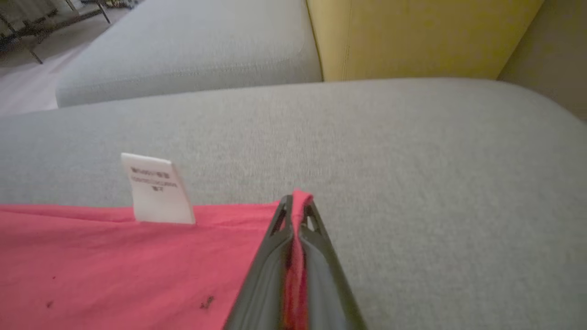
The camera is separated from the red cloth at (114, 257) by 14.0 cm.
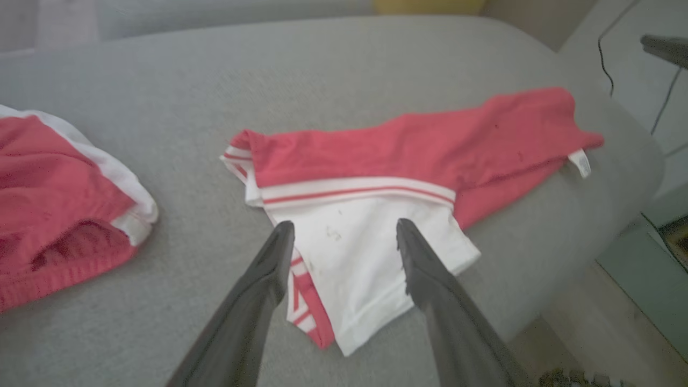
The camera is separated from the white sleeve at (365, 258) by 19.5 cm.
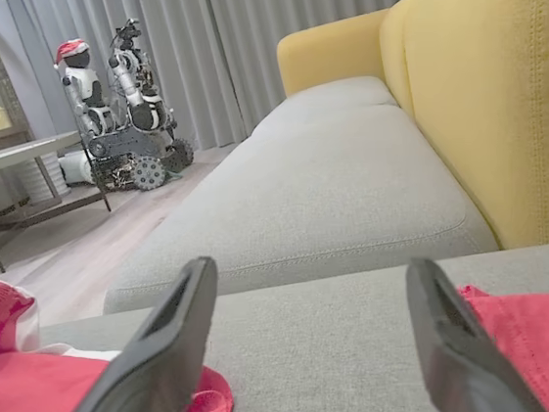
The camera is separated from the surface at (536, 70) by 49.1 cm.
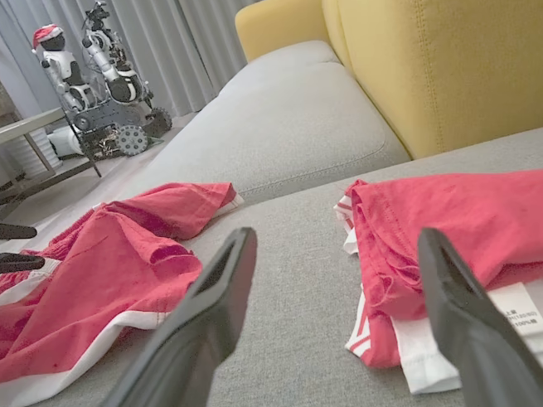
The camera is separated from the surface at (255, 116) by 94.9 cm.
